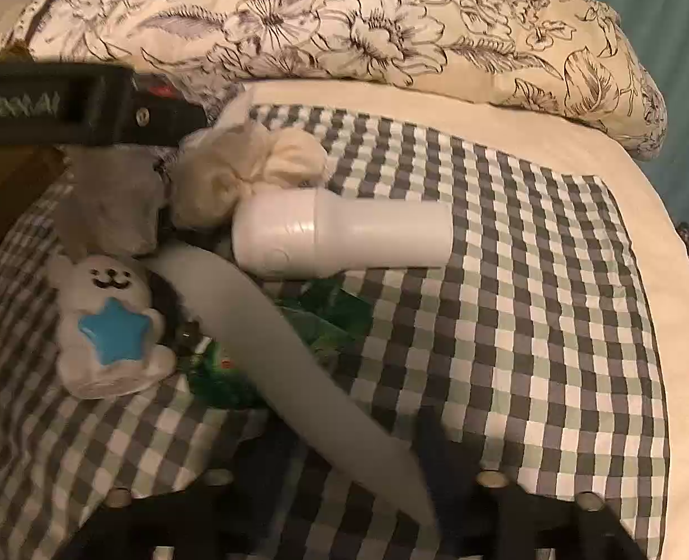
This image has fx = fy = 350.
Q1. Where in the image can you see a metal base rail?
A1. Not found.

Q2. Out of pixel (609, 246) and the checked cloth at pixel (522, 313), which one is the farther away?
A2. pixel (609, 246)

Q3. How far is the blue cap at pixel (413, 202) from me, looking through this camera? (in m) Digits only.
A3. No blue cap visible.

Q4. what is distance of pixel (488, 142) to the camera
(in m) Digits only.
A4. 0.262

Q5. Give the pixel coordinates of a white bottle.
A5. (344, 239)

Q6. For pixel (591, 231) and pixel (556, 418), whose distance to the camera is larger?
A6. pixel (591, 231)

